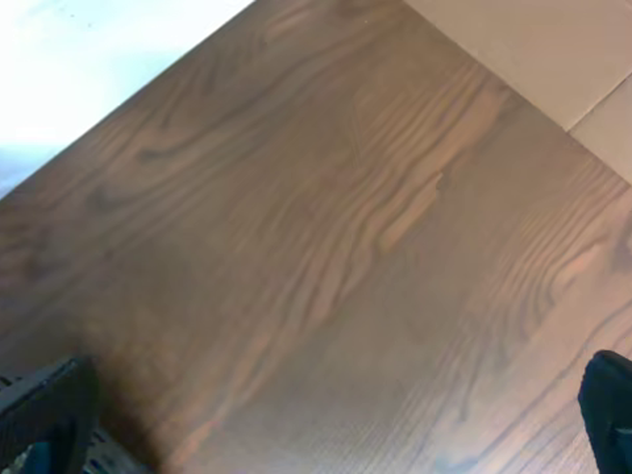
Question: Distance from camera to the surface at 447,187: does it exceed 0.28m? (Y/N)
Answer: Y

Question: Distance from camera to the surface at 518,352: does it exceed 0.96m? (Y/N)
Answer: N

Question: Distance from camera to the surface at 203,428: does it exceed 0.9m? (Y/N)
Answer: N

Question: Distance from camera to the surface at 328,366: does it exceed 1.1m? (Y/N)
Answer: N

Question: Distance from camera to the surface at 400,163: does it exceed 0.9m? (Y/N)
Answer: N

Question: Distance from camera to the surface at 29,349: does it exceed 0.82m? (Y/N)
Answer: N

